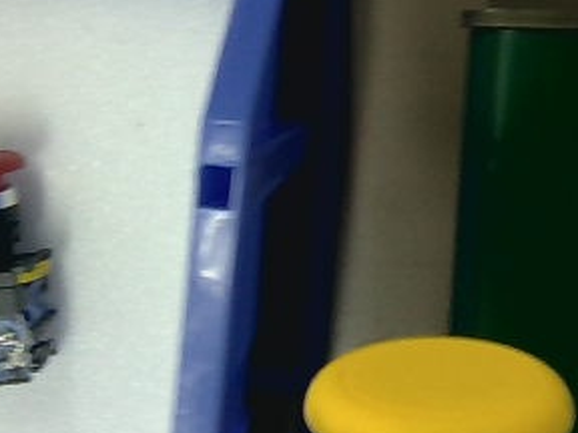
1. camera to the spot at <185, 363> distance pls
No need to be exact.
236 millimetres
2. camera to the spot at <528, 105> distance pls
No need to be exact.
281 millimetres
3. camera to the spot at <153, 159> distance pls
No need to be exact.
340 millimetres
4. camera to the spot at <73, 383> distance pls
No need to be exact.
360 millimetres
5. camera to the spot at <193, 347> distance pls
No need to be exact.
235 millimetres
